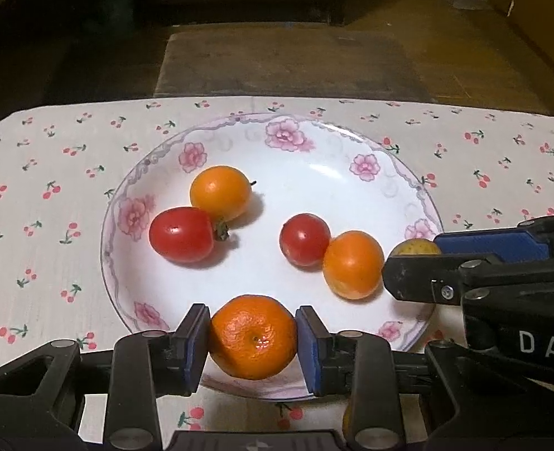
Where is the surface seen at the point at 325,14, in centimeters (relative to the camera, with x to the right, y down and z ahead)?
(13.1, -54.7, 98.0)

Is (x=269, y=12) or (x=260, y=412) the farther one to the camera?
(x=269, y=12)

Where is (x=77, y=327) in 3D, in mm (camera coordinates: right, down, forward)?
(-110, 57, 207)

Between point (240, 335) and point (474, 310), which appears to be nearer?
point (474, 310)

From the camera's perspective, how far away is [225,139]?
270 mm

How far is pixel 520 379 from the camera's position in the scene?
3.03 inches

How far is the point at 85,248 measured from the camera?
0.240 m

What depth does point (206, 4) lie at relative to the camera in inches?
36.37

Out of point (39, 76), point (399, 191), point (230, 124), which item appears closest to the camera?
point (399, 191)

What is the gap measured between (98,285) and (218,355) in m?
0.117

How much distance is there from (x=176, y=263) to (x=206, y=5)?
0.905 m

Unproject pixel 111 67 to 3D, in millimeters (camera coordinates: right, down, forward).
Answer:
(-358, -346, 813)

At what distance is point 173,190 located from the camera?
0.253 metres

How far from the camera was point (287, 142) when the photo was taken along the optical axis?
27.7 cm

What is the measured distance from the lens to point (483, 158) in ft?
1.002

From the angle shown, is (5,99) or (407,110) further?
(5,99)

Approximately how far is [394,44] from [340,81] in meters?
0.123

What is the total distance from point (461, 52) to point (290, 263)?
102.4cm

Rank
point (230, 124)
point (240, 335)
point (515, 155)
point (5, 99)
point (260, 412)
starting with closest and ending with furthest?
point (240, 335) < point (260, 412) < point (230, 124) < point (515, 155) < point (5, 99)

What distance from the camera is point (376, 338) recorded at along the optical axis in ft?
0.351

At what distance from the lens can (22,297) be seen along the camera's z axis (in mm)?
214

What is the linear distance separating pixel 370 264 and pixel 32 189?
0.239 m

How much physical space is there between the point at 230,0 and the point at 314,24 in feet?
0.750
